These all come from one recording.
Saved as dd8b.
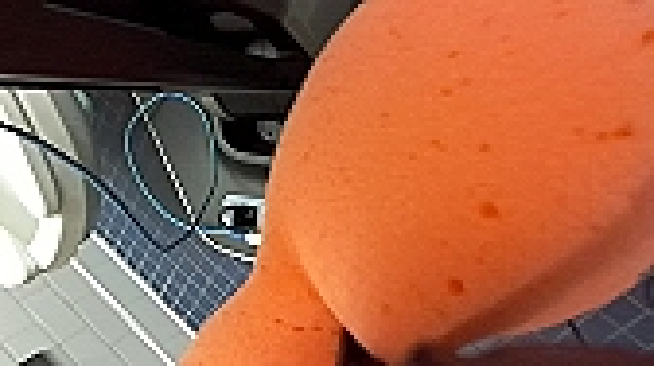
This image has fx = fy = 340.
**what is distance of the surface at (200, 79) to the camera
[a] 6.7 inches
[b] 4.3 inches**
a

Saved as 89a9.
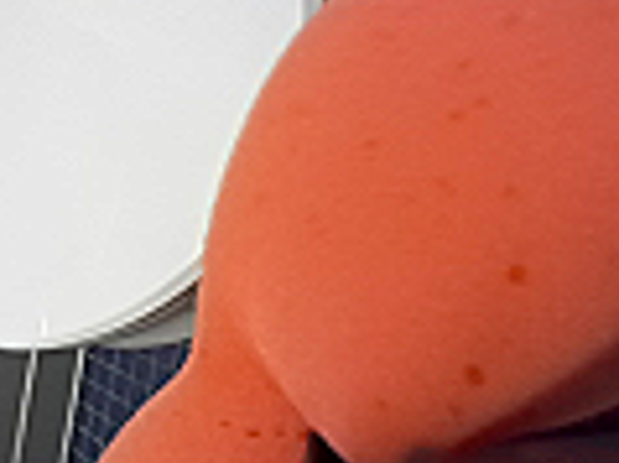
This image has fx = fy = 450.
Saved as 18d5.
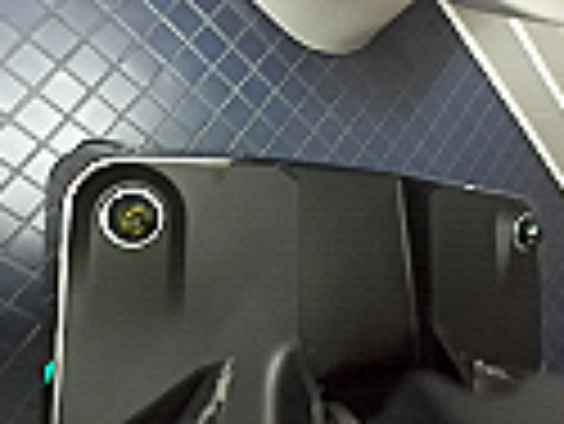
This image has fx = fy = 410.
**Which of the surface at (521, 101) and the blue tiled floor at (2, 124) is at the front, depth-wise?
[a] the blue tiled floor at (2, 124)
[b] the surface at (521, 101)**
a

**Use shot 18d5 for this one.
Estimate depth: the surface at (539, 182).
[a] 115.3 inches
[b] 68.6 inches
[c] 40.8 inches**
c

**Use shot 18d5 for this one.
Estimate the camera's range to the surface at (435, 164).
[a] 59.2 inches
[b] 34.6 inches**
b

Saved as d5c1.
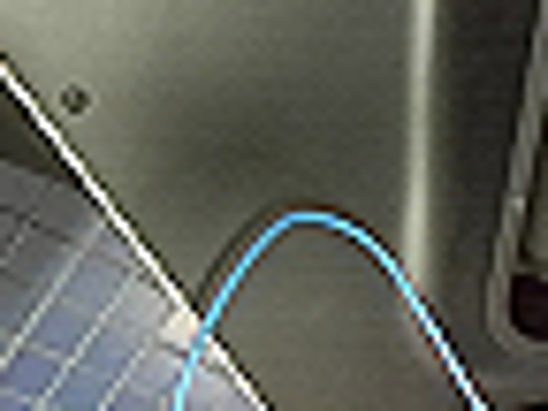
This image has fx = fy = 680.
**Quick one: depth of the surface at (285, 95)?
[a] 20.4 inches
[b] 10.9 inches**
b

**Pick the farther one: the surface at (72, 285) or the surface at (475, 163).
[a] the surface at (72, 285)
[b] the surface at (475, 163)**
a

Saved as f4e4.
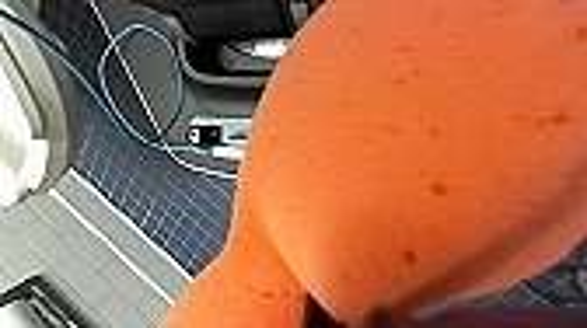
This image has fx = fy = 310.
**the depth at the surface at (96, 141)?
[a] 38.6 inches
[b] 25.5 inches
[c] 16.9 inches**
a

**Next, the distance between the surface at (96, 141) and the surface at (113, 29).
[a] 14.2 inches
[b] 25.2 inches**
b

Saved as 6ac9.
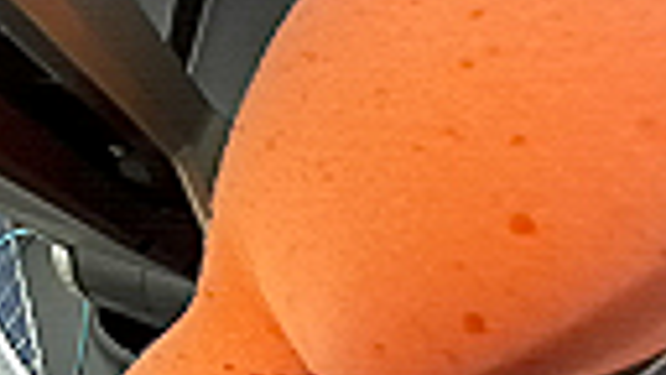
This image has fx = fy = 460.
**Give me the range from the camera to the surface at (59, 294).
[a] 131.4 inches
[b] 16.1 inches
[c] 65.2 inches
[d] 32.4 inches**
b

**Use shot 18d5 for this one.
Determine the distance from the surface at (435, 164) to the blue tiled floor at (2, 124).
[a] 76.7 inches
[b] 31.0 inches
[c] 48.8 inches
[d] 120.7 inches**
b

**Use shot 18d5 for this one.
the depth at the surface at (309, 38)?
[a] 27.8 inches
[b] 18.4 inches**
a

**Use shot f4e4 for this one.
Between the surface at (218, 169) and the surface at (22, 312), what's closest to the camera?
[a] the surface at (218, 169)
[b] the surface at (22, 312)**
a

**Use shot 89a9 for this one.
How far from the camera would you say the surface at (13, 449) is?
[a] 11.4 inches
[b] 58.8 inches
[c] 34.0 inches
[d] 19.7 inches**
c

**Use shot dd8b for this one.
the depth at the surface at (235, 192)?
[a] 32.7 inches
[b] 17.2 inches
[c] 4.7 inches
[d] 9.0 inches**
b

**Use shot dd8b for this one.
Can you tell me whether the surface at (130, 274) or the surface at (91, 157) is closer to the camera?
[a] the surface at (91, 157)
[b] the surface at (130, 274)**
a

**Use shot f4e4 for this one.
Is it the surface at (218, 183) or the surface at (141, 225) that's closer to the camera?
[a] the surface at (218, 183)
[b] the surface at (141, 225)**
a

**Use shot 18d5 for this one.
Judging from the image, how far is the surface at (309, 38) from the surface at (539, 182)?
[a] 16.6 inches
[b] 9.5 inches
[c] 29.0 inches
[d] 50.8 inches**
c

